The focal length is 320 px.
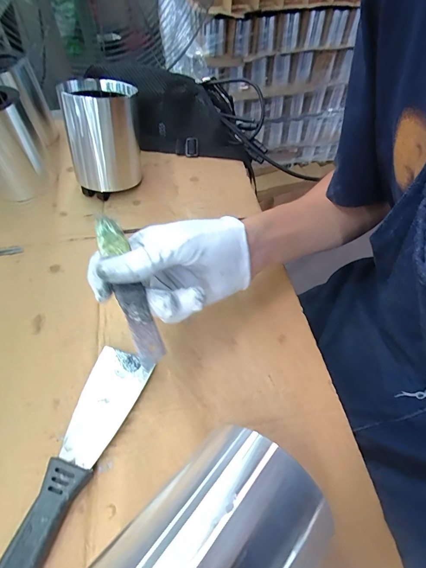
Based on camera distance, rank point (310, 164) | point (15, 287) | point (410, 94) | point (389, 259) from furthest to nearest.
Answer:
point (310, 164) > point (15, 287) > point (389, 259) > point (410, 94)

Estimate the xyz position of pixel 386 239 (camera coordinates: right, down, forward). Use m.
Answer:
(0.151, -0.039, 0.280)

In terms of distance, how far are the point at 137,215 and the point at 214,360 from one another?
228 mm

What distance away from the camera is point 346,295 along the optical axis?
0.42 meters

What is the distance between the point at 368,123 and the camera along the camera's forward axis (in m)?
0.29

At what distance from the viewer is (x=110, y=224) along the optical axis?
0.856 feet

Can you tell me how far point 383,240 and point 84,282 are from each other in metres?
0.30

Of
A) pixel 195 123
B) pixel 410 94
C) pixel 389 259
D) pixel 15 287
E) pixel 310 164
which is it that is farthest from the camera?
pixel 310 164

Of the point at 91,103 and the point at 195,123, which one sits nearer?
the point at 91,103

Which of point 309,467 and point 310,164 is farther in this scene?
point 310,164

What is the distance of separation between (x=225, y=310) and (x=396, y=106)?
219 millimetres

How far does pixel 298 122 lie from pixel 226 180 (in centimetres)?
136.5

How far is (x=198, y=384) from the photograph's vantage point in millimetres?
278

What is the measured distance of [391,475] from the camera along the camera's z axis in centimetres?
31.0

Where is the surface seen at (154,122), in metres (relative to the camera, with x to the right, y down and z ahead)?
(-0.090, -0.251, 0.498)

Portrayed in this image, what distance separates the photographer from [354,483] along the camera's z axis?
0.24 meters

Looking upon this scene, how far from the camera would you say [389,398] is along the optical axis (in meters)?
0.32

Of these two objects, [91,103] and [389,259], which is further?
[91,103]

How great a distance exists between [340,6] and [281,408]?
5.297 feet

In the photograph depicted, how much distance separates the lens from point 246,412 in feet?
0.87

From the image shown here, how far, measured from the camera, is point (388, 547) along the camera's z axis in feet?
0.71

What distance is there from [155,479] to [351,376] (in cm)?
23.2

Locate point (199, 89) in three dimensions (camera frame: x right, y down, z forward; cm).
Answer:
(-1.9, -28.6, 47.2)
